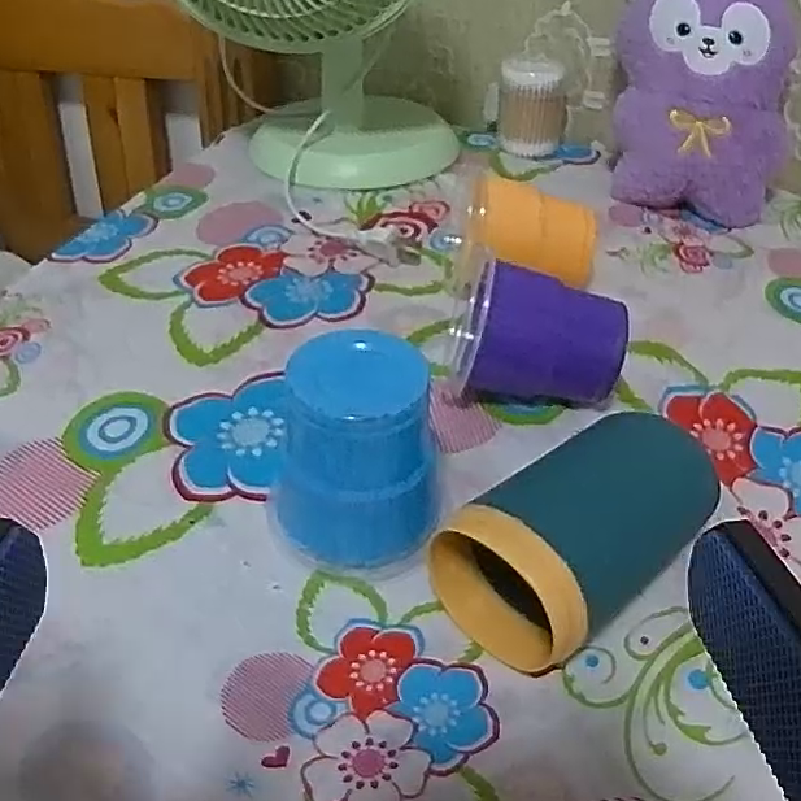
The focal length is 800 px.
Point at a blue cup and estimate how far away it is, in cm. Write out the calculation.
Location: (353, 500)
Edge pixels: (354, 331), (354, 570)
Span in the image = 570 - 331 = 239 px
True span ≈ 9.2 cm
Depth = focal length × true span / span in the image = 800 × 9.2 / 239 = 30.8 cm
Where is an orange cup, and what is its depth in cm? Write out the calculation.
Location: (518, 225)
Edge pixels: (462, 224), (595, 247)
Span in the image = √((595 - 462)² + (247 - 224)²) = 135 px
True span ≈ 7.9 cm
Depth = focal length × true span / span in the image = 800 × 7.9 / 135 = 46.8 cm
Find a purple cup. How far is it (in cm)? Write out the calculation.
Location: (534, 335)
Edge pixels: (535, 400), (544, 274)
Span in the image = √((544 - 535)² + (400 - 274)²) = 126 px
True span ≈ 5.9 cm
Depth = focal length × true span / span in the image = 800 × 5.9 / 126 = 37.5 cm
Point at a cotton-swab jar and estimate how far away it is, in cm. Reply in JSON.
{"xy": [534, 83], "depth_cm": 62.4}
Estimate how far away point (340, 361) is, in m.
0.291
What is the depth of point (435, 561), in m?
0.282
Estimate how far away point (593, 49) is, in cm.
63.3
